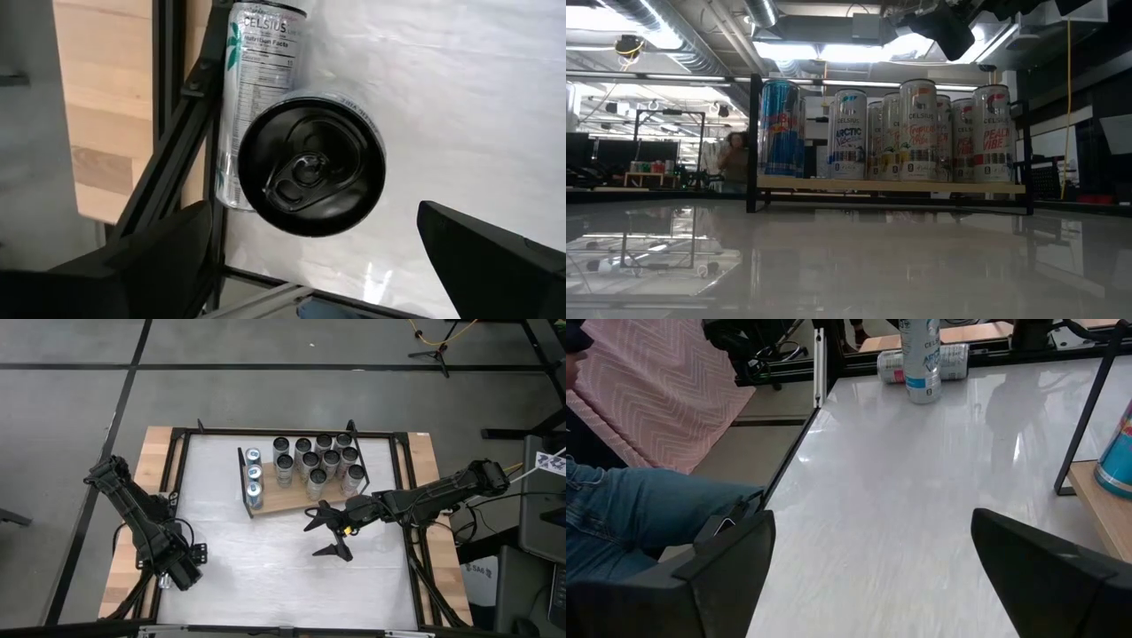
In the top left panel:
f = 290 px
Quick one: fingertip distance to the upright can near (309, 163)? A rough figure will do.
2 cm.
